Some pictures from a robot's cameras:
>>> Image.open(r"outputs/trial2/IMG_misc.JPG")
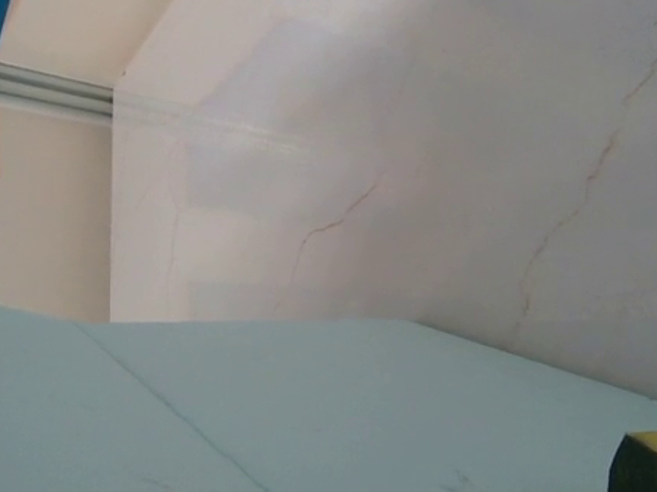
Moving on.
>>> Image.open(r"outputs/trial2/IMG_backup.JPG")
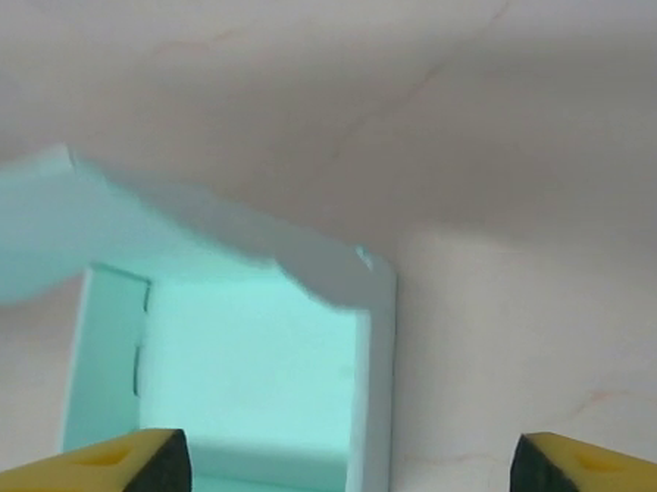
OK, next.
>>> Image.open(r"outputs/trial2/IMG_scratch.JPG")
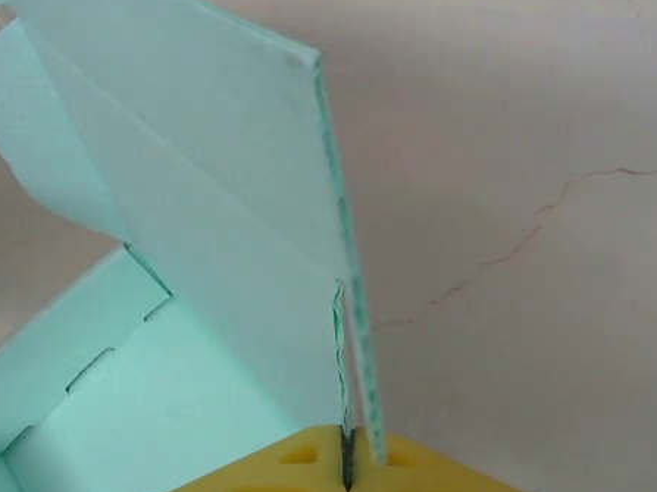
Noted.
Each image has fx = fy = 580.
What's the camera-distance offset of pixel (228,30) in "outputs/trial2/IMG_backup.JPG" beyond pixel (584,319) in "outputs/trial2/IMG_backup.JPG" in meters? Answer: It's 0.123m farther away.
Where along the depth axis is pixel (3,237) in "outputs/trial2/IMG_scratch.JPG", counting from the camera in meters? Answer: Estimated at 0.314m.
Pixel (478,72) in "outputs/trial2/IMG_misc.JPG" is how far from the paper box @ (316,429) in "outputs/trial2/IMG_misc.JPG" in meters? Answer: roughly 0.182m
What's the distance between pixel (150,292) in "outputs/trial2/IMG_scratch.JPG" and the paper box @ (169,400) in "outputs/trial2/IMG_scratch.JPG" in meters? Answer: Roughly 0.047m.
